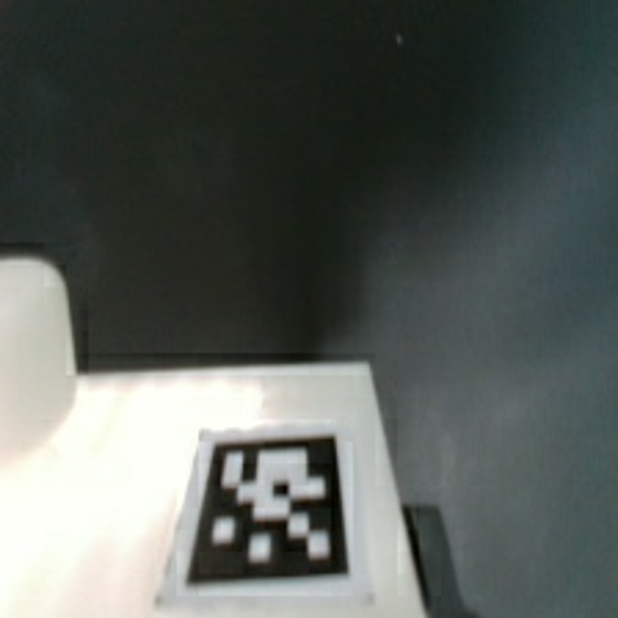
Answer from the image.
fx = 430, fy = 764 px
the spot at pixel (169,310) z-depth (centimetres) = 10.4
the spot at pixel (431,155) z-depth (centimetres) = 10.2
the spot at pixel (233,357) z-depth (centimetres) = 10.7
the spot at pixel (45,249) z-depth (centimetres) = 9.9
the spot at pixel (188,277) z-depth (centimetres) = 10.3
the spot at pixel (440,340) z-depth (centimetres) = 11.0
